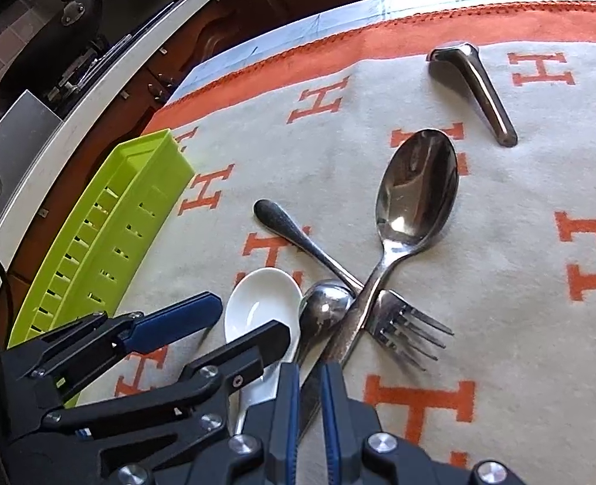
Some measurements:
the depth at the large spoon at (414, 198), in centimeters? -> Approximately 15.9 cm.
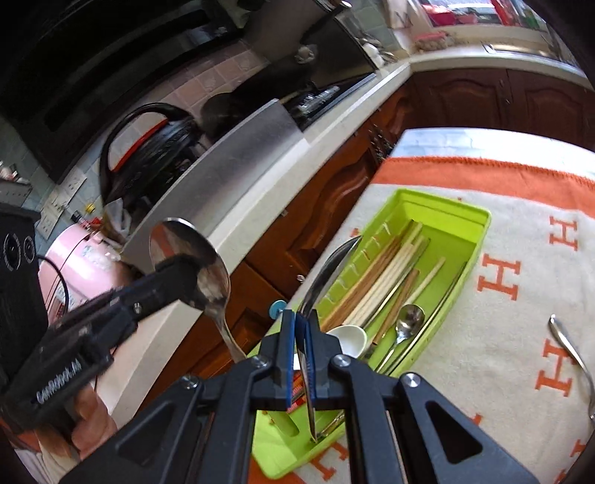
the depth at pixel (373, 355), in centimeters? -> Approximately 18.5 cm.
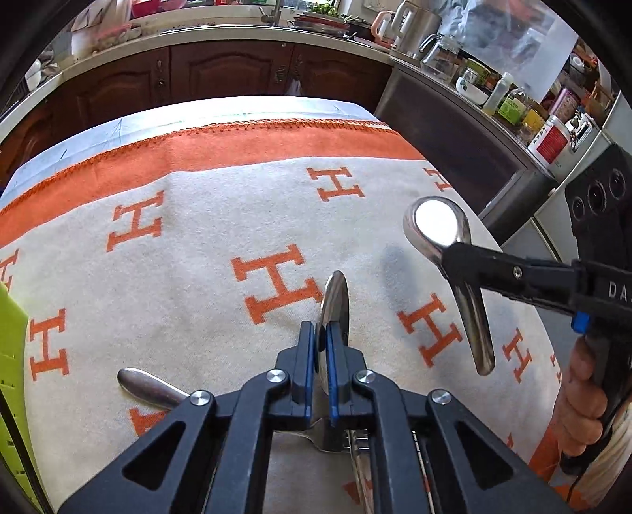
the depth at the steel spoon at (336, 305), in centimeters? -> Approximately 13.1 cm.
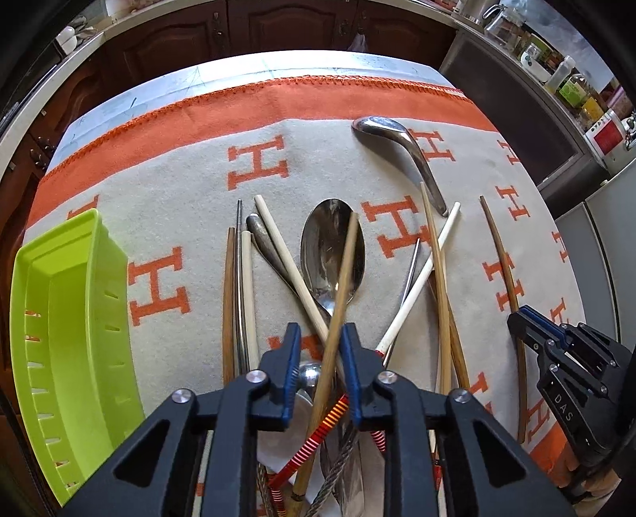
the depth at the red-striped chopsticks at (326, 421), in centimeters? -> Approximately 9.1 cm.
